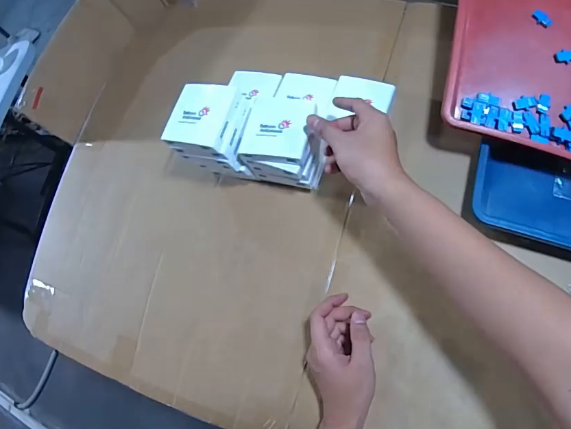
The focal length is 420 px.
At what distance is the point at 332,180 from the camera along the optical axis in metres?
0.598

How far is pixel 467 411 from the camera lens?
448 millimetres

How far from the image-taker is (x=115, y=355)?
0.617 metres

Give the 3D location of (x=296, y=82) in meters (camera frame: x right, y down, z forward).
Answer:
(0.014, -0.204, 0.631)

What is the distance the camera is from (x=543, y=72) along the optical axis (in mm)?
475

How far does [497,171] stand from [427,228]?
237 mm

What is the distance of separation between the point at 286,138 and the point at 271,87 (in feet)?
0.498

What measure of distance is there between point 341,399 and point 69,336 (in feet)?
1.635

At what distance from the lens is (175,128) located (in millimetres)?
529

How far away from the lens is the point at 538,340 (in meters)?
0.297

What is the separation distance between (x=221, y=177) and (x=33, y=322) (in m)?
0.466

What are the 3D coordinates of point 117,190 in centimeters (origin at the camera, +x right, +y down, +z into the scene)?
(-29.6, -4.9, 70.7)

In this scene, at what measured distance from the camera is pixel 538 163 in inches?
20.53

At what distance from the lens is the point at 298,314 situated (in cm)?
55.2

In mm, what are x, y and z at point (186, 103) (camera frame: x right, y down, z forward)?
(-131, -148, 535)

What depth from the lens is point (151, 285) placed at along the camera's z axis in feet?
2.069
